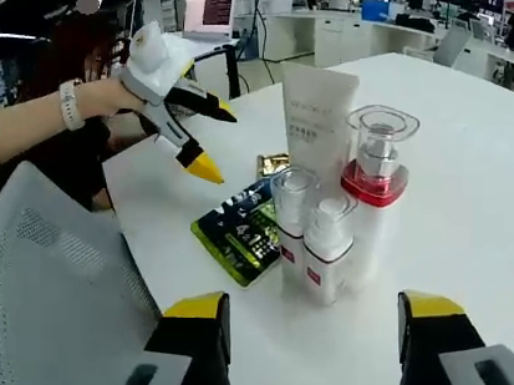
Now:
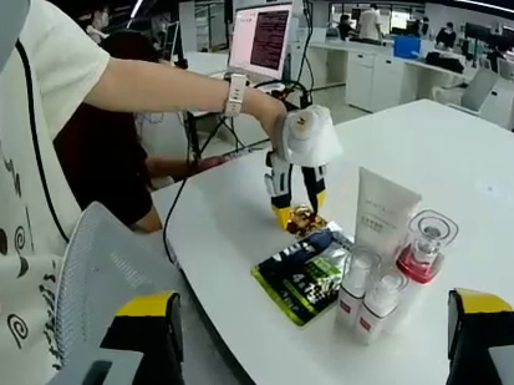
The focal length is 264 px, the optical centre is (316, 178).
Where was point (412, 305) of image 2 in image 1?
[375, 243]
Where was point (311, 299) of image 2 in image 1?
[258, 253]
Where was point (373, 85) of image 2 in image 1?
[342, 50]
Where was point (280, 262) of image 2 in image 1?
[223, 214]
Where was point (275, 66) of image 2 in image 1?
[226, 22]
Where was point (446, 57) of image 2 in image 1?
[416, 18]
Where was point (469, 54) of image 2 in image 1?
[441, 17]
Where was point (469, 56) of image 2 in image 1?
[441, 19]
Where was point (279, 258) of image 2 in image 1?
[221, 210]
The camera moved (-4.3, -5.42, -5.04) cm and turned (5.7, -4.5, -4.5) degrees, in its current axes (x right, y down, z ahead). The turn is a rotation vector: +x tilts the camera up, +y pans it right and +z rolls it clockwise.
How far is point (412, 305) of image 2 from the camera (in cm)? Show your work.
Same point in image 1: (375, 243)
Lens distortion: too large to triangulate
Depth: about 22.7 cm
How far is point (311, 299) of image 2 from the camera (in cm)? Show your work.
Same point in image 1: (258, 253)
Lens distortion: too large to triangulate
Depth: about 31.0 cm
